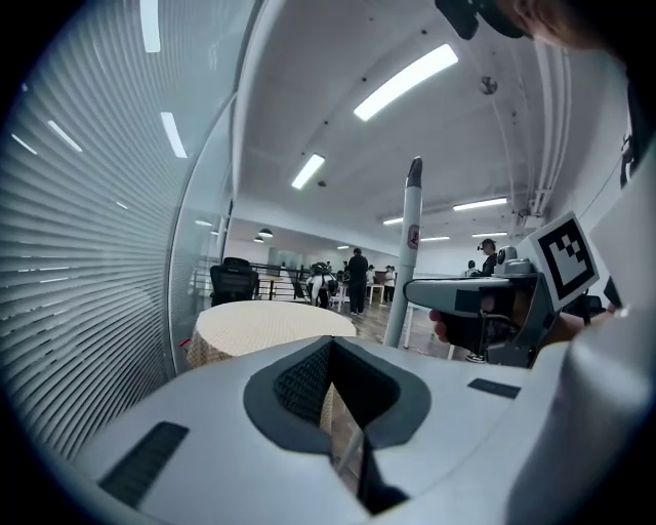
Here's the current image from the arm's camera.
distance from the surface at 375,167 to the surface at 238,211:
3.5 meters
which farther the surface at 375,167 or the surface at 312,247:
the surface at 312,247
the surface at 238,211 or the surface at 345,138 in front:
the surface at 345,138
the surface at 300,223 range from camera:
4.4 meters
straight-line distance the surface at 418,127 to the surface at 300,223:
3.6 meters
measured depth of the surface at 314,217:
4.6 meters
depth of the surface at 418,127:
2.0 meters
